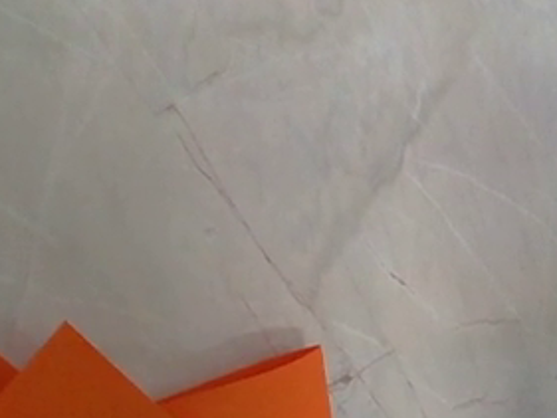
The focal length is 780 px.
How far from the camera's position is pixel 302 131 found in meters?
0.134

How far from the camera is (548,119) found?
19.8 cm

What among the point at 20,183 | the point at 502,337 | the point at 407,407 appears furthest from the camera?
the point at 502,337

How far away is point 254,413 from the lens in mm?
120

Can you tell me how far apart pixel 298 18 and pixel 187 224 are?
0.144 ft

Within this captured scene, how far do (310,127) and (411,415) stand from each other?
0.196 feet

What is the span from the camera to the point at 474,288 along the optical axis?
0.558 ft

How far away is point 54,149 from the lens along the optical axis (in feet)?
0.331

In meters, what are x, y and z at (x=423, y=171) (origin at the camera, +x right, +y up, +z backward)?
(0.029, 0.007, -0.159)

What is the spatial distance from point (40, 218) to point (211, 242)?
1.12 inches

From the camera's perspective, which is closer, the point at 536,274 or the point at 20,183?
the point at 20,183

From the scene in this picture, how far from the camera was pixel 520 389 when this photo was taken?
0.593ft

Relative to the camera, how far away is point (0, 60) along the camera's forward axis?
0.097 meters

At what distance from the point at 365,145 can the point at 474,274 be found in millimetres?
44

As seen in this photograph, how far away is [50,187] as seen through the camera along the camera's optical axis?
10.0 centimetres

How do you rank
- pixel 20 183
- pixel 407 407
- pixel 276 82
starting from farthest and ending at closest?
pixel 407 407 → pixel 276 82 → pixel 20 183

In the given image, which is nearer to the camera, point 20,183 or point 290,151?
point 20,183

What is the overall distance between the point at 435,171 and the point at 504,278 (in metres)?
0.035

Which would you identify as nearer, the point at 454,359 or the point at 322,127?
the point at 322,127

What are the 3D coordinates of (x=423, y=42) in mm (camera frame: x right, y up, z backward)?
(29, 34, -161)

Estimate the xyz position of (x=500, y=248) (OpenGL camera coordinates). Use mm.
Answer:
(50, -9, -179)

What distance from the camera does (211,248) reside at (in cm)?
11.9

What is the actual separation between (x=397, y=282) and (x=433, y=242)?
0.58 inches
